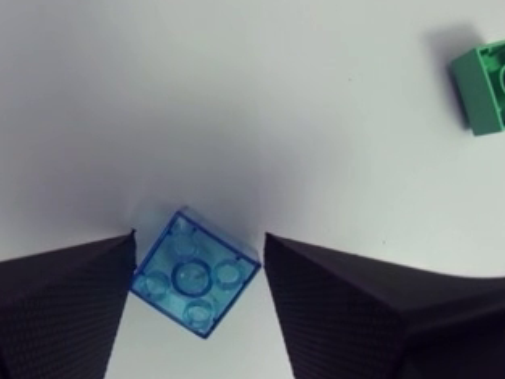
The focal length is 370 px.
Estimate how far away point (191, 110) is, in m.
0.13
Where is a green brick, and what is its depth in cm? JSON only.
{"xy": [500, 86], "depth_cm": 10.3}
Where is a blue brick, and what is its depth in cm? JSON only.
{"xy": [194, 273], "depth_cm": 11.3}
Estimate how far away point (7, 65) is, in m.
0.14
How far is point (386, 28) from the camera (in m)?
0.13
